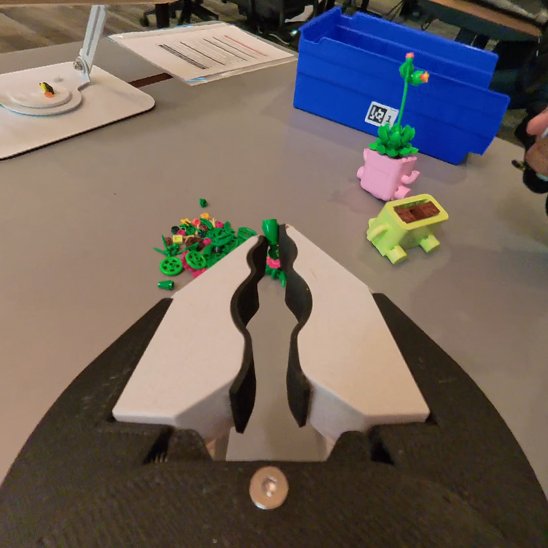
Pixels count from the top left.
Between point [231, 140] and point [154, 187], the one more in the foreground is point [154, 187].
Between point [474, 64] and point [235, 126], the object deeper in the scene is point [474, 64].
The camera is separated from point [9, 185] by 29.7 cm.
In terms of distance to the camera, between point [391, 279] and point [113, 271] the larger belongs to point [391, 279].
